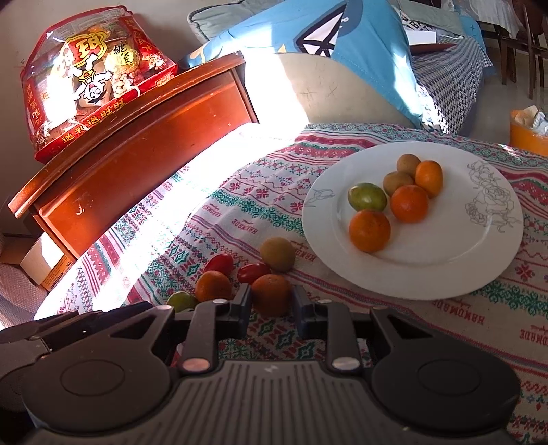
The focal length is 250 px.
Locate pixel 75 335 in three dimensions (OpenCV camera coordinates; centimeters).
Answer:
(-13.5, 7.3, 12.7)

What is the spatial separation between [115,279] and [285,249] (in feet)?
0.738

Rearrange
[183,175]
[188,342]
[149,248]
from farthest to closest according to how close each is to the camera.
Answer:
[183,175] → [149,248] → [188,342]

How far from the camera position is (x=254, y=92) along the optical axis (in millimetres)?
468

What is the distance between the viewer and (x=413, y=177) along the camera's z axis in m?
0.205

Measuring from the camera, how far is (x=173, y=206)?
349 millimetres

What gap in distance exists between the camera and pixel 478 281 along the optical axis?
11.9cm

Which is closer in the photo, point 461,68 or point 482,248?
point 482,248

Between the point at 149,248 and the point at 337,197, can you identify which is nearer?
the point at 337,197

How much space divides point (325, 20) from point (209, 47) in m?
0.316

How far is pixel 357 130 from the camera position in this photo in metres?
0.324

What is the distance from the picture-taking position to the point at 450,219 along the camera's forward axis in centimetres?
17.3

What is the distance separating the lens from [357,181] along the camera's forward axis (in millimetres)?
248

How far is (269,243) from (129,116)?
12.32 inches

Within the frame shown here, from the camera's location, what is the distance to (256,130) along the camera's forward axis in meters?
0.463

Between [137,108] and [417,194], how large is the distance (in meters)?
0.395

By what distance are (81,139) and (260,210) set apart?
295 millimetres

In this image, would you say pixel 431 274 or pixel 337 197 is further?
pixel 337 197

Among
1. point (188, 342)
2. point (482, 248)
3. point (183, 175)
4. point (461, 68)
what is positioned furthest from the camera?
point (461, 68)

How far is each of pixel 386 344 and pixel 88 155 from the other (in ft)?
1.408

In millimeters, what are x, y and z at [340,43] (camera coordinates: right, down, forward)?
(97, -257, 271)

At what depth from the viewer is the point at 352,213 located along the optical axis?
0.220 meters

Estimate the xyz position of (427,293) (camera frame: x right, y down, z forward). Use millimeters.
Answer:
(97, 39, 132)
